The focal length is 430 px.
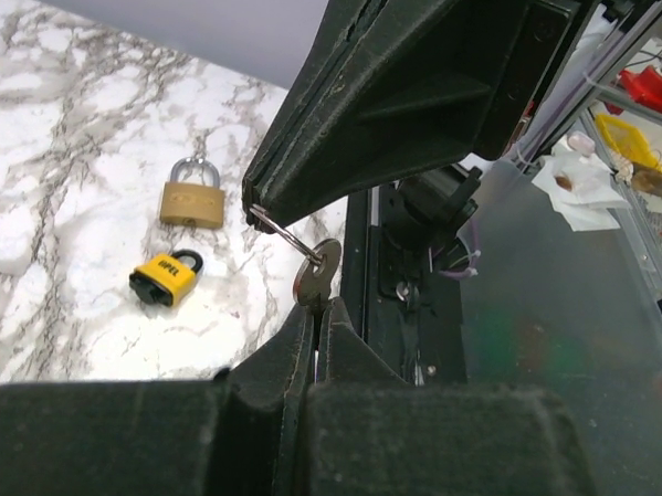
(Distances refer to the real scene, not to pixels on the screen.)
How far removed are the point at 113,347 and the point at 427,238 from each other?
0.360 meters

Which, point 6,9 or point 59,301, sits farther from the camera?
point 6,9

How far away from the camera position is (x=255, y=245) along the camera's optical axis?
0.500 metres

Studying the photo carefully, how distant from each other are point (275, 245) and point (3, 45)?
0.432 meters

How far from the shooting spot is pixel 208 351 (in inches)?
16.15

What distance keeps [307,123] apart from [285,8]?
24.89 inches

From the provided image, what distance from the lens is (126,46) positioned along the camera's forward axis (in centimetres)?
63.0

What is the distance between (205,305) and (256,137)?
0.899 ft

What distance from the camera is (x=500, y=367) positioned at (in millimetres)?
509

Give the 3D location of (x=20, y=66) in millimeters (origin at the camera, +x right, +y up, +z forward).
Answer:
(-385, 224, 541)

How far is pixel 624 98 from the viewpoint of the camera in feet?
3.868

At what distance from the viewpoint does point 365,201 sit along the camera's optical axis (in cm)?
60.6

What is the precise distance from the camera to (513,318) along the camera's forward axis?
563 mm

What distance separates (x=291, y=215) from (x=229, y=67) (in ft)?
2.255

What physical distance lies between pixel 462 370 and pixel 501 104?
0.412 m

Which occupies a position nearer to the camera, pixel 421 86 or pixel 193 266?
pixel 421 86

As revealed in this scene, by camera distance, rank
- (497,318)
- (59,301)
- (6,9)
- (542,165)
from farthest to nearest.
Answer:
(542,165)
(6,9)
(497,318)
(59,301)

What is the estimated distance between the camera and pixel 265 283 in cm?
47.6

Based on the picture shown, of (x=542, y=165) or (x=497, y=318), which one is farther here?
(x=542, y=165)

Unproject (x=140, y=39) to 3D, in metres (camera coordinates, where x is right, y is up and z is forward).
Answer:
(-0.284, 0.313, 0.651)

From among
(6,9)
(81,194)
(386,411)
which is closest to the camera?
(386,411)

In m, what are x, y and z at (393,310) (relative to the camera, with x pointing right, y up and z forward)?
(0.074, -0.074, 0.509)

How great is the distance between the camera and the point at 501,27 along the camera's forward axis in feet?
0.389
